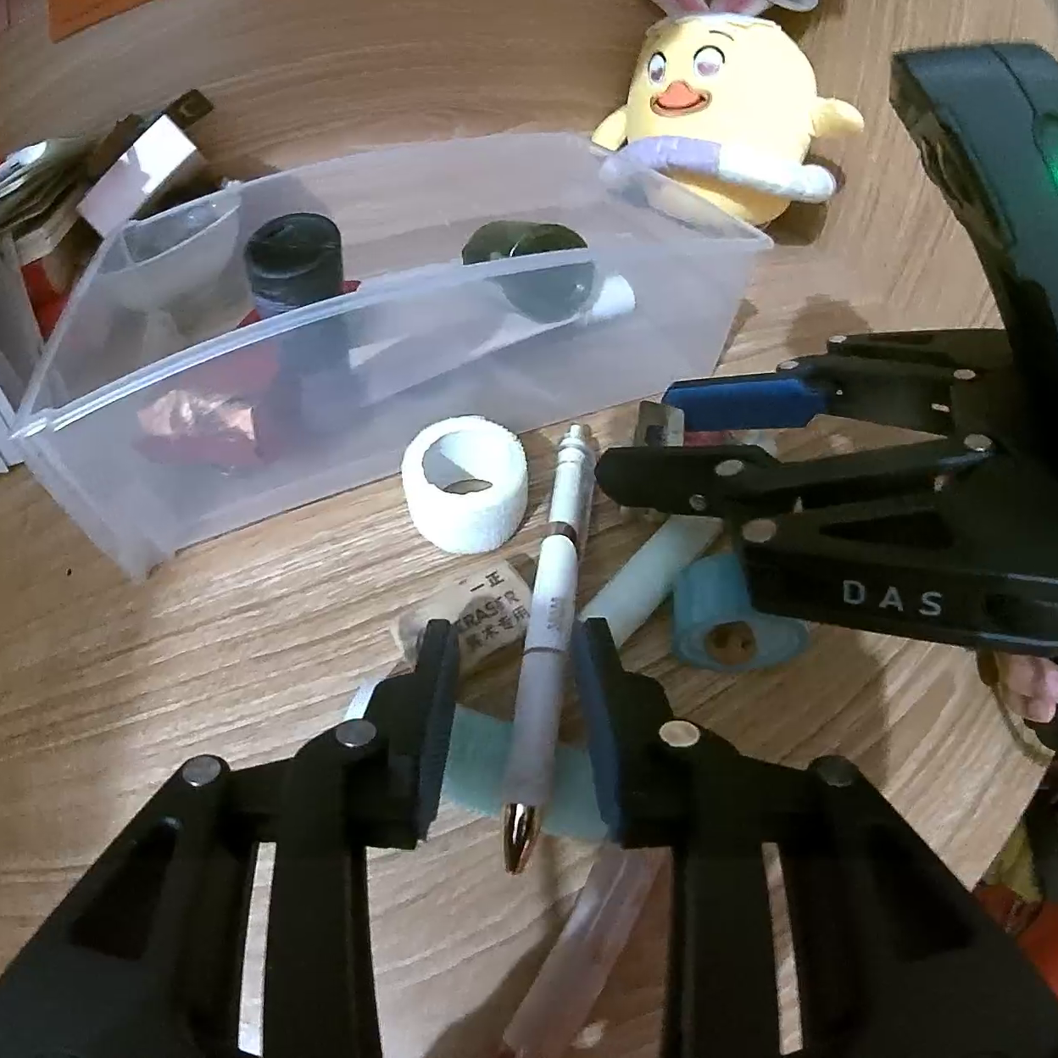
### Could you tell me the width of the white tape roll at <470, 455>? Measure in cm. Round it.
4 cm

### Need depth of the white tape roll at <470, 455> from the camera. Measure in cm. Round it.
17 cm

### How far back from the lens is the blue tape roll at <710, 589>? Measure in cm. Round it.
12 cm

